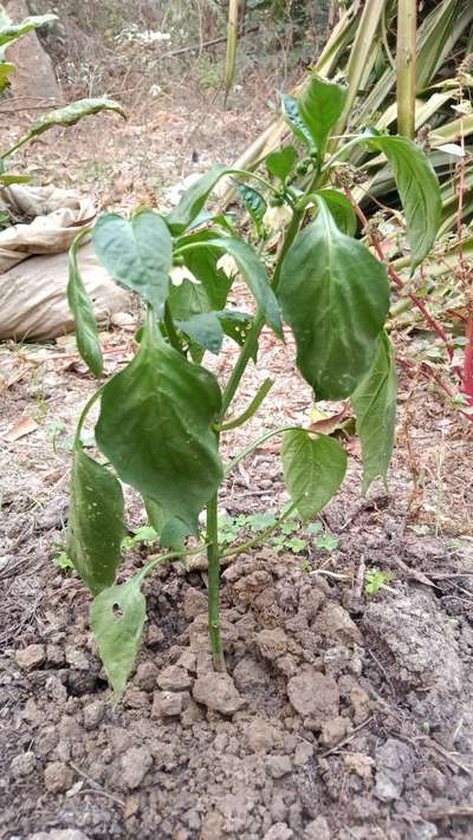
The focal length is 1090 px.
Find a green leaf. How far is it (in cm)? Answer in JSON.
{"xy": [164, 429], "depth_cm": 51.9}
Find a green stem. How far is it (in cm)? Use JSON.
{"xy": [214, 585], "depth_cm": 66.7}
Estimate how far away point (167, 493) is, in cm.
53.0
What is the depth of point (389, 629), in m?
0.73
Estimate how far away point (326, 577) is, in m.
0.80
